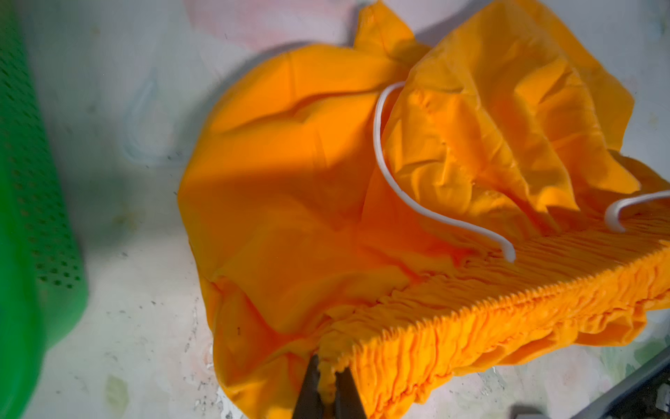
1. Estimate the true distance between the white drawstring near (410,203) and the point at (589,377).
That's roughly 15.4 inches.
2. Answer this for the image: the point at (590,273) closer to the camera than the point at (131,254)?
Yes.
3. Tell me the distance between the point at (185,214) and the point at (151,72).
I get 5.2 inches.
4. What's the distance to the point at (465,241) from the camera position?
Looks like 7.2 inches.
5. Measure the straight-line distance from the point at (225,269) to the point at (465,241).
About 7.0 inches, straight-line.
6. between the point at (225,269) and the white drawstring near (410,203) which is further from camera
Looks like the white drawstring near (410,203).
7. How far does the camera sit from the point at (151,72)?
The point at (151,72) sits about 8.2 inches away.
